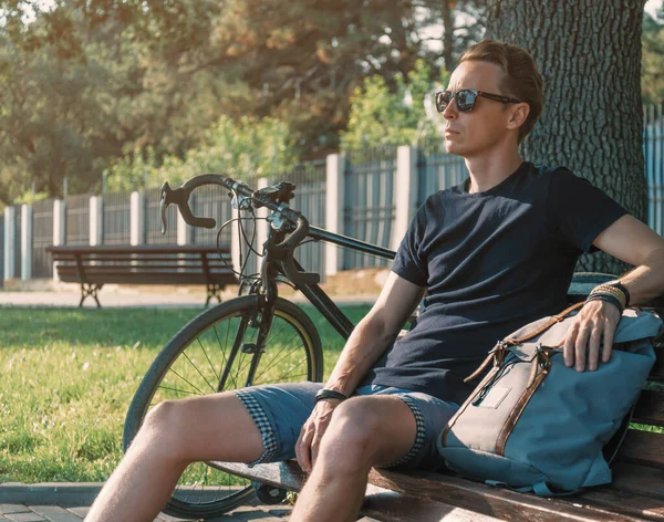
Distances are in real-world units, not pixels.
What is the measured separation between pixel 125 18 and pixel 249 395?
40.4 ft

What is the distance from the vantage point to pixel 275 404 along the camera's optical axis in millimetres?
3242

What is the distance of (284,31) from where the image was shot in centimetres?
3384

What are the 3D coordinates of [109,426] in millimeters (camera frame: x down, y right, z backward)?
(808, -1090, -5418)

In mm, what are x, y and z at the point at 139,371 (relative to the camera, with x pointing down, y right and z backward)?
(707, -1233, -7121)

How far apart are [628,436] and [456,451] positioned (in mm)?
474

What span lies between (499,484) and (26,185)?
4841 cm

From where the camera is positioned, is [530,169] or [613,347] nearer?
[613,347]

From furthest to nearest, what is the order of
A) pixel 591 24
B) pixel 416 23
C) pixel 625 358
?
1. pixel 416 23
2. pixel 591 24
3. pixel 625 358

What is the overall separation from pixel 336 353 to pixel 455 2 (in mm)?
25832

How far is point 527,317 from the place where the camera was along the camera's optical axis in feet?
10.7

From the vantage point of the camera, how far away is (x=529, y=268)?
3.28 metres

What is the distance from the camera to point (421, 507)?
283 cm

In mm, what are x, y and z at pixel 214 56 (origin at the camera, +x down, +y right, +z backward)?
(-6928, -3999, -37625)

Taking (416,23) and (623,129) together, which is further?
(416,23)

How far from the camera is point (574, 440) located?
2.74m

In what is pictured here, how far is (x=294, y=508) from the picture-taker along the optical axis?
9.07 feet

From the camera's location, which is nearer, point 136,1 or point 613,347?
point 613,347

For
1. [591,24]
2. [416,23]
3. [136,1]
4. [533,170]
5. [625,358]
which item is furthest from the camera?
[416,23]

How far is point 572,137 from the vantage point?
5.63m

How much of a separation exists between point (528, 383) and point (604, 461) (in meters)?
0.28

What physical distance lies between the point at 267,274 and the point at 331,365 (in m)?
3.70

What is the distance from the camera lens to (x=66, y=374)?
6.93m
